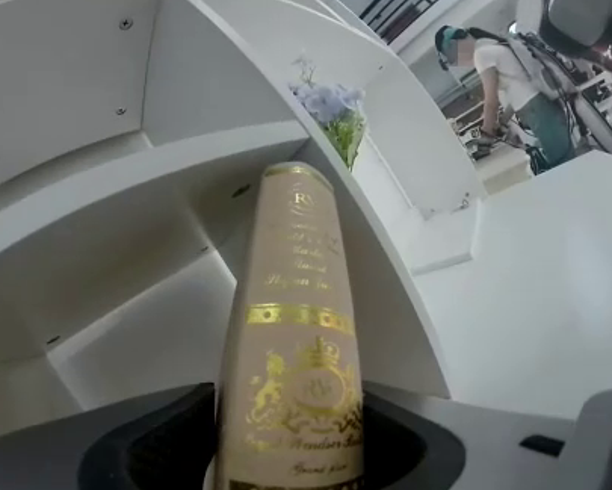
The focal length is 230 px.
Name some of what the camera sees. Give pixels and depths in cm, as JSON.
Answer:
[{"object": "cream book", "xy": [292, 392], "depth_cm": 5.5}]

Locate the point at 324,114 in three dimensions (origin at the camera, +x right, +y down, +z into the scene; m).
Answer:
(0.026, -0.165, 0.276)

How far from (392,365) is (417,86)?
78.1cm

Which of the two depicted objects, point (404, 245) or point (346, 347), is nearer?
point (346, 347)

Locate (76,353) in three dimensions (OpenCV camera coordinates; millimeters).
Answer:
(-271, 122, 170)

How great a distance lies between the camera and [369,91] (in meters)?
0.708

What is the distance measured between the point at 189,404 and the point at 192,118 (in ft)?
0.819

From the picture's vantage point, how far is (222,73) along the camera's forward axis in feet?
0.516

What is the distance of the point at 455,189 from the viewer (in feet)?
2.265

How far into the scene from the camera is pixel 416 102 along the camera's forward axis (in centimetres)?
64.4

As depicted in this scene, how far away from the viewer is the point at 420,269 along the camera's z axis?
0.448m

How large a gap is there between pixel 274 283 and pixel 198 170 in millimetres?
63

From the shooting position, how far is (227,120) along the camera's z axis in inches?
7.02

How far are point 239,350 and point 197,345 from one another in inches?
10.13

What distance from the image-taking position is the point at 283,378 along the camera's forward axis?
57 millimetres

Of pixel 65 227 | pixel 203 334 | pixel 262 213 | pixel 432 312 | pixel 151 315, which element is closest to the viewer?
pixel 65 227

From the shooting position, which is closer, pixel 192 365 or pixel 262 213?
pixel 262 213

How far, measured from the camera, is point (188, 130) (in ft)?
0.722
